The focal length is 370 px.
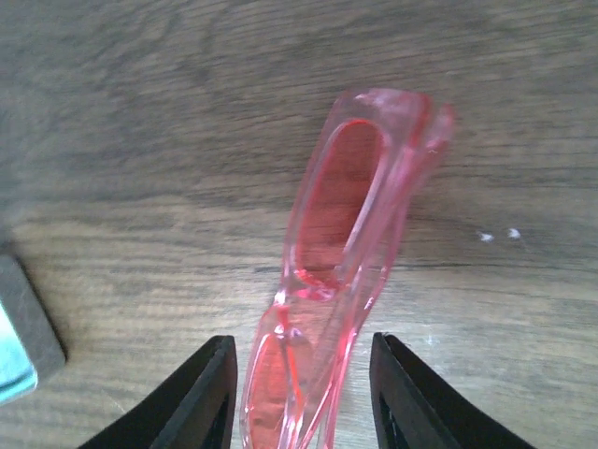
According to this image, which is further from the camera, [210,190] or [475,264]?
[210,190]

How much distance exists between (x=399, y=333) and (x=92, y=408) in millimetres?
162

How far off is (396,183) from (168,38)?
0.10 meters

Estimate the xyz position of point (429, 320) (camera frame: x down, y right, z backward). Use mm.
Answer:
(33, 46, -127)

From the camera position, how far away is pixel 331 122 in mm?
124

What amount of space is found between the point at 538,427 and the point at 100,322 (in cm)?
18.4

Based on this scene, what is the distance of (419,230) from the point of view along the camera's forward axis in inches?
4.81

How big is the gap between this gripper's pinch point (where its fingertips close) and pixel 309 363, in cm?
5.0

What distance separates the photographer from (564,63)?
10.2cm

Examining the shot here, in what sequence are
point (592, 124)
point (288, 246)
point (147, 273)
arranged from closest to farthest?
point (592, 124) < point (288, 246) < point (147, 273)

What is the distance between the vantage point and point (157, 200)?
15.1 cm

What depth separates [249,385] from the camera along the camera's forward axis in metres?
0.15

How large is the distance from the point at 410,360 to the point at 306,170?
0.07m

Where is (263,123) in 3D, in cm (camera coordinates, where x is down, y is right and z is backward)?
(-3.7, -1.2, -13.1)

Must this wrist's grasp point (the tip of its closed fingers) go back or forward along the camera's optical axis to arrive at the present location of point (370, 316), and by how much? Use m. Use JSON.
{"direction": "forward", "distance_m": 0.037}

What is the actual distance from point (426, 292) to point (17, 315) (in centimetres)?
18.1

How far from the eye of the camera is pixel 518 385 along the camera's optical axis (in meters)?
0.12

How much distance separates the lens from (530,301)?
116mm

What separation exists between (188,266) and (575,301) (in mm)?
138

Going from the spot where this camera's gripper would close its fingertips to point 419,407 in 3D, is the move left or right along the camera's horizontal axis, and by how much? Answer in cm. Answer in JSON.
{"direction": "right", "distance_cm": 1.8}

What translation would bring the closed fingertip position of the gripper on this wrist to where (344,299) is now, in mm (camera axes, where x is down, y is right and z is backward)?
(-7, 16, -38)

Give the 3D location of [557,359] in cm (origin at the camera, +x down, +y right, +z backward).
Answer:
(4.4, 8.4, -11.7)

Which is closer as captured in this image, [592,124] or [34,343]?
[592,124]

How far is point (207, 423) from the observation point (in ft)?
0.21

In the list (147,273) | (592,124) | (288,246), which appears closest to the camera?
(592,124)

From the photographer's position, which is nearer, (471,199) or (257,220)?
(471,199)

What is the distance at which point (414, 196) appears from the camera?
121 mm
